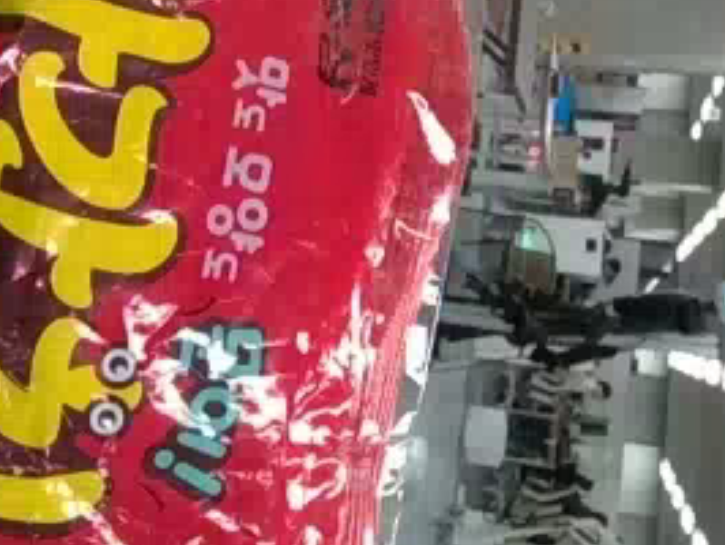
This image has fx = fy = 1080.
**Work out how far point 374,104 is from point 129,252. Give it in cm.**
5.5 centimeters

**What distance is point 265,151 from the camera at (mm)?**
195 millimeters

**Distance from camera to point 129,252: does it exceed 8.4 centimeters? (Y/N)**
Y

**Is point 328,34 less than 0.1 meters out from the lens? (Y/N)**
N

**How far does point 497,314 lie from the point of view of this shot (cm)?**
417.3 centimeters

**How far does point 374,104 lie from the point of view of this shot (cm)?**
20.4 centimeters

